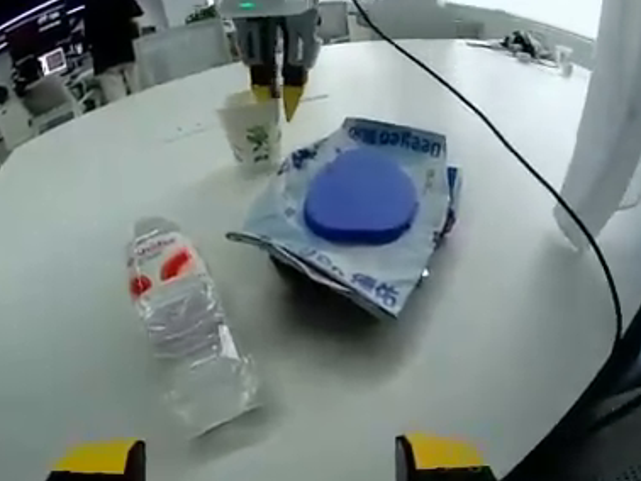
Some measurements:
Tell me if the round white table located at (x=22, y=305) is nearer to the camera than 40 centimetres.

yes

What is the distance between the camera and the paper cup located at (x=255, y=131)?

35.4 centimetres

How far is the spot at (x=122, y=158) from me, looking through this camera?

48.9 centimetres

Is the spot at (x=324, y=100) farther from the camera than the spot at (x=155, y=26)?

no

In terms of distance to the camera, which is greater: the spot at (x=550, y=475) or the spot at (x=484, y=204)?

the spot at (x=484, y=204)

Which one is less deep in the scene, the spot at (x=323, y=385) or the spot at (x=104, y=254)?

the spot at (x=323, y=385)

